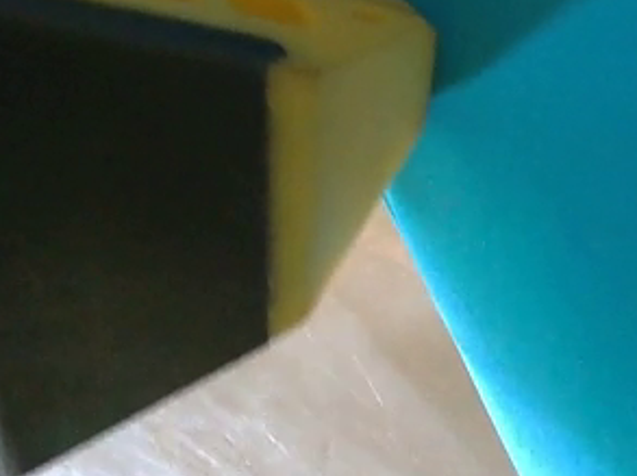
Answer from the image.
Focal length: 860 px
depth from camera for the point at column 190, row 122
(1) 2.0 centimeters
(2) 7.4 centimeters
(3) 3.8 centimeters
2
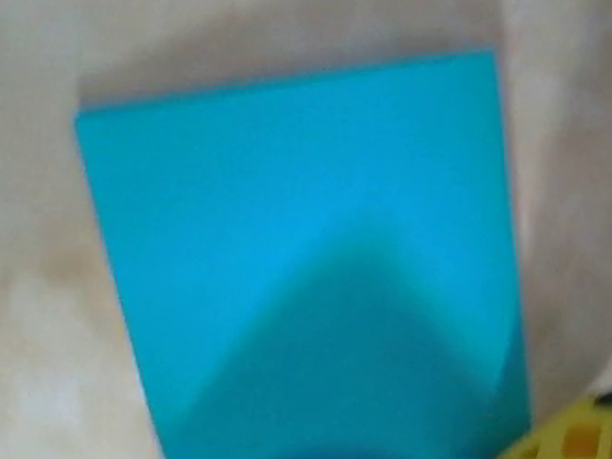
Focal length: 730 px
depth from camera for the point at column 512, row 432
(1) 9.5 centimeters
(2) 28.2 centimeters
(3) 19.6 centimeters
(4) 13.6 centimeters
3
